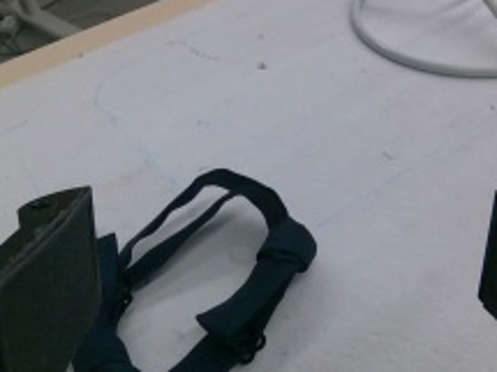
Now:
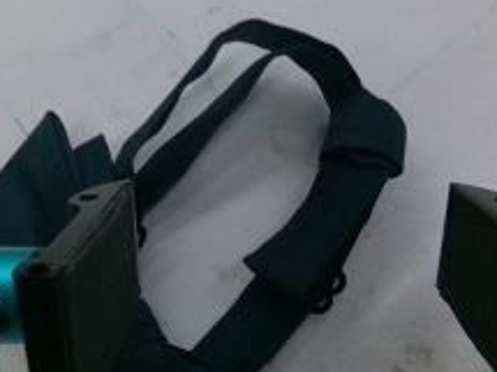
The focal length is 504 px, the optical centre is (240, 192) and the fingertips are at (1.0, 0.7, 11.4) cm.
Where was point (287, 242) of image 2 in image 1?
[227, 308]
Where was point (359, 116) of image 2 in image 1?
[282, 231]
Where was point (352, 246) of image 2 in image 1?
[271, 315]
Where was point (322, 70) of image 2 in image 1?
[264, 204]
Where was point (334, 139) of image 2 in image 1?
[264, 244]
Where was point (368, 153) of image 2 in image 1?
[284, 252]
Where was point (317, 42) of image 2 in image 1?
[262, 186]
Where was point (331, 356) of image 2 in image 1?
out of view
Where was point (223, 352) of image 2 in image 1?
out of view
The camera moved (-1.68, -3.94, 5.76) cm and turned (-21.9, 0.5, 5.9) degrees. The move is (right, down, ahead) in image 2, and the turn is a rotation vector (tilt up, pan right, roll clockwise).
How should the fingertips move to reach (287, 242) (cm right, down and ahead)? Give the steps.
Match in image 1: (227, 308)
Lens distortion: small
Without the rotation = (227, 308) rotated by (21.9, -0.5, -5.9) degrees = (225, 114)
Shift in y = 114 - 242 = -128 px
Pixels from centre = 114 - 192 = -78 px
Depth = (focal length × move down - pixels from centre × move ahead) / shift = (504 × (-3.94) - (-78) × 5.76) / (-128) = (-1985.76 - (-449.28)) / (-128) = -1536.48 / (-128) = 12.0 cm
Right of the camera = (x - centre x) × depth / focal length = (287 - 240) × 12.0 / 504 = 1.1 cm
Down from the camera = (y - centre y) × depth / focal length = (242 - 192) × 12.0 / 504 = 1.2 cm
Offset = (right, down, depth) - fingertips = (1.1, 1.2, 12.0) - (1.0, 0.7, 11.4) = (0.1, 0.5, 0.6) cm
Would closing now pinch that exact spot? yes
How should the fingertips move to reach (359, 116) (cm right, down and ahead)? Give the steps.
Match in image 1: (282, 231)
Lens distortion: small
Without the rotation = (282, 231) rotated by (21.9, -0.5, -5.9) degrees = (273, 29)
Shift in y = 29 - 116 = -87 px
Pixels from centre = 29 - 192 = -163 px
Depth = (focal length × move down - pixels from centre × move ahead) / shift = (504 × (-3.94) - (-163) × 5.76) / (-87) = (-1985.76 - (-938.88)) / (-87) = -1046.88 / (-87) = 12.0 cm
Right of the camera = (x - centre x) × depth / focal length = (359 - 240) × 12.0 / 504 = 2.8 cm
Down from the camera = (y - centre y) × depth / focal length = (116 - 192) × 12.0 / 504 = -1.8 cm
Offset = (right, down, depth) - fingertips = (2.8, -1.8, 12.0) - (1.0, 0.7, 11.4) = (1.8, -2.5, 0.6) cm
Would closing now pinch that exact spot? no
